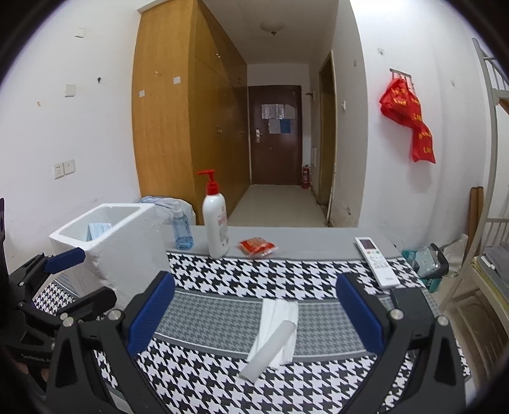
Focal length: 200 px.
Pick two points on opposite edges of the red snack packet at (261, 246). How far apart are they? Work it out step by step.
True size ≈ 8.4 cm
Opposite edges: (240, 250), (274, 244)
Size in pixels = sqrt((274 - 240)^2 + (250 - 244)^2) = 35 px
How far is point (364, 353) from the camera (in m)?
0.195
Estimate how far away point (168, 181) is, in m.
1.502
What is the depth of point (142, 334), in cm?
6.5
